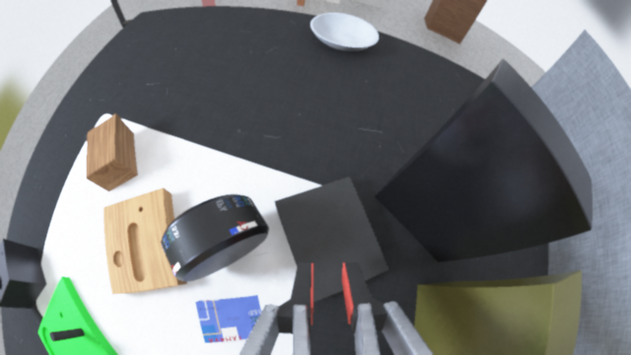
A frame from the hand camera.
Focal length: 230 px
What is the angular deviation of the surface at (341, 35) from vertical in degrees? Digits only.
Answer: 88
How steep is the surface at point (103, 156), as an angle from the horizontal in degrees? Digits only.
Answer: 0
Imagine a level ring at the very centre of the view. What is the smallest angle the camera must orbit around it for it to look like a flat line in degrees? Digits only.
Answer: 67
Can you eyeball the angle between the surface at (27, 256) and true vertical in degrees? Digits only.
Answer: 0
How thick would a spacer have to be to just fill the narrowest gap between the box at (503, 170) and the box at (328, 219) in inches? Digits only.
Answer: 1
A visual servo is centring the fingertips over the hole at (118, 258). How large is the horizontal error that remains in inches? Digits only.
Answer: 8
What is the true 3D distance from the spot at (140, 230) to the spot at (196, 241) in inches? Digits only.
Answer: 5
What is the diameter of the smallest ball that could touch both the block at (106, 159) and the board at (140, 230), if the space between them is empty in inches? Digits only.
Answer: 1
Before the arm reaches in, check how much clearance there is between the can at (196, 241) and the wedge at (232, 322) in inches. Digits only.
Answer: 1
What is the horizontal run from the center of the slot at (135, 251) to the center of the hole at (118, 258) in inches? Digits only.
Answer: 1
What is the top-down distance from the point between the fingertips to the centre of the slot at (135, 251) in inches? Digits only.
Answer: 7
